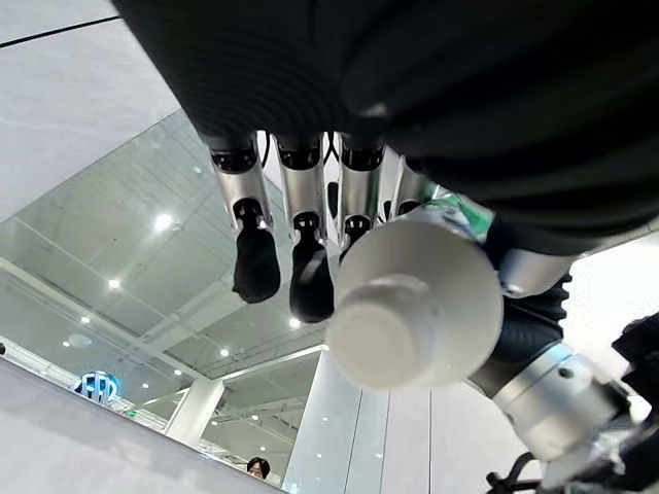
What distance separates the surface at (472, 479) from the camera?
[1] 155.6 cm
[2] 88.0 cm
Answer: [2] 88.0 cm
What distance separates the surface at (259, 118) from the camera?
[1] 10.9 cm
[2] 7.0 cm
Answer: [2] 7.0 cm
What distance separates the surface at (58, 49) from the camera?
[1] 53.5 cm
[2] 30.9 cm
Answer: [1] 53.5 cm
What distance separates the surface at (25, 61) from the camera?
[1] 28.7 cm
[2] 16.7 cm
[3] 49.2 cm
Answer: [3] 49.2 cm
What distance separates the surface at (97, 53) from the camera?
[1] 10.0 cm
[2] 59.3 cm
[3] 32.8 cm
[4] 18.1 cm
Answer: [2] 59.3 cm
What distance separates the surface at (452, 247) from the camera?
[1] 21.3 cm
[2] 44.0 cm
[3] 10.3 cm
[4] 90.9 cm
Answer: [3] 10.3 cm
